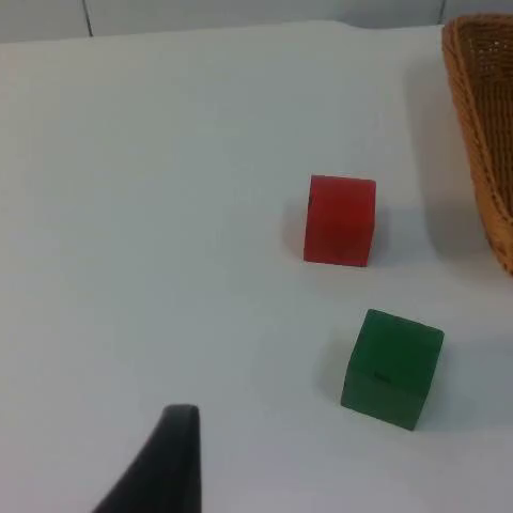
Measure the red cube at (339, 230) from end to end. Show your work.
Physical span ≈ 6.5 cm
Endpoints: (336, 263), (344, 178)
Span in the image = √((344 - 336)² + (263 - 178)²) = 85 px
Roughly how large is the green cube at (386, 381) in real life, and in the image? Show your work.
Physical span ≈ 6.5 cm
Endpoints: (376, 416), (406, 320)
Span in the image = √((406 - 376)² + (416 - 320)²) = 101 px
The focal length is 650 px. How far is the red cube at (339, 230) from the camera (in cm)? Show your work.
Depth = focal length · physical span / span in the image = 650 · 6.5 / 85 = 49.7 cm
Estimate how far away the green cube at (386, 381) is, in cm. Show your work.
Depth = focal length · physical span / span in the image = 650 · 6.5 / 101 = 41.8 cm
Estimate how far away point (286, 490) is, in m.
0.40
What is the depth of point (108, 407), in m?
0.44
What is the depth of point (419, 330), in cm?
41.4
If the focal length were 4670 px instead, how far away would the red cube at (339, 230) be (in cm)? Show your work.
Depth = focal length · physical span / span in the image = 4670 · 6.5 / 85 = 357.1 cm
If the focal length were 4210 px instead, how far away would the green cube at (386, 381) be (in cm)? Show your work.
Depth = focal length · physical span / span in the image = 4210 · 6.5 / 101 = 270.9 cm
